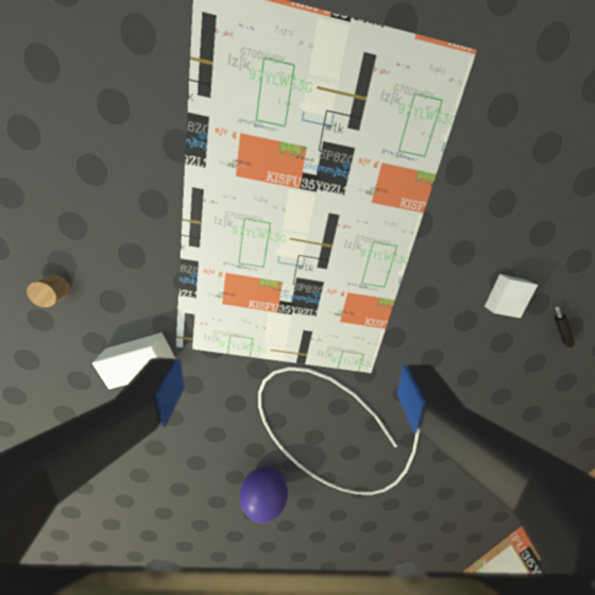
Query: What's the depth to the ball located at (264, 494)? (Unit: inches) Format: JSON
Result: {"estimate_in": 13.8}
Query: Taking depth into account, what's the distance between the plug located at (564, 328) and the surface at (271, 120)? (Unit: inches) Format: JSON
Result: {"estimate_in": 13.8}
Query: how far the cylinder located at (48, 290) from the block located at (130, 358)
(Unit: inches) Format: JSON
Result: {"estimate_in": 3.6}
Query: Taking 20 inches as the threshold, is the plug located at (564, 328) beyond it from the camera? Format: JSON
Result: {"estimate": false}
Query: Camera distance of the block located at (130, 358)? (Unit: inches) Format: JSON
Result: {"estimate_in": 11.7}
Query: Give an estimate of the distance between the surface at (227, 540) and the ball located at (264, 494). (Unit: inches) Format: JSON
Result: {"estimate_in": 6.8}
